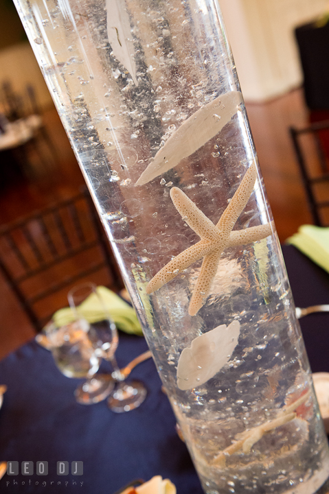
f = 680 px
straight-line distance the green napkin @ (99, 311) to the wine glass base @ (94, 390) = 14.2 centimetres
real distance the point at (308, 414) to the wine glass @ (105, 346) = 35.8 centimetres
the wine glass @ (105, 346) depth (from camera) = 98.2 centimetres
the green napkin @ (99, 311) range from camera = 109.5 centimetres
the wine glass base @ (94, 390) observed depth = 100.2 centimetres
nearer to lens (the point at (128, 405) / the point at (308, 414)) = the point at (308, 414)
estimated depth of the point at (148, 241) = 64.7 centimetres
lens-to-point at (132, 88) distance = 61.8 centimetres
